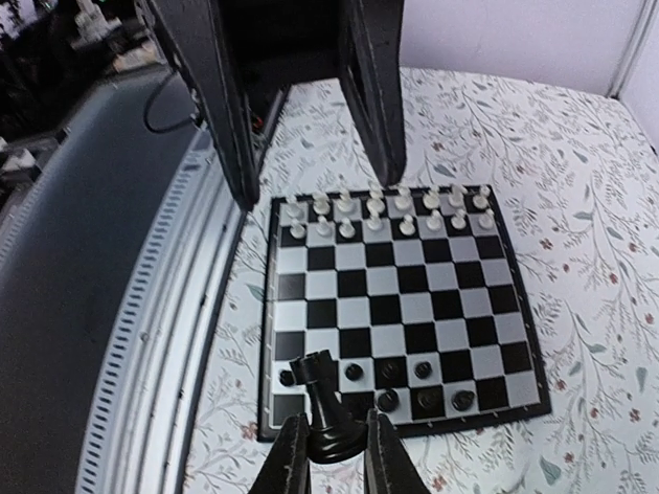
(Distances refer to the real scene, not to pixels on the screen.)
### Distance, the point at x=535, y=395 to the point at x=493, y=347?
Roughly 2.5 inches

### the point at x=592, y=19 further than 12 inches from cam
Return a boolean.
True

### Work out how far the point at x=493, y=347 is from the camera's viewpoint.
Roughly 12.3 inches

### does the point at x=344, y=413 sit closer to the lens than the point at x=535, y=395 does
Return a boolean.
True

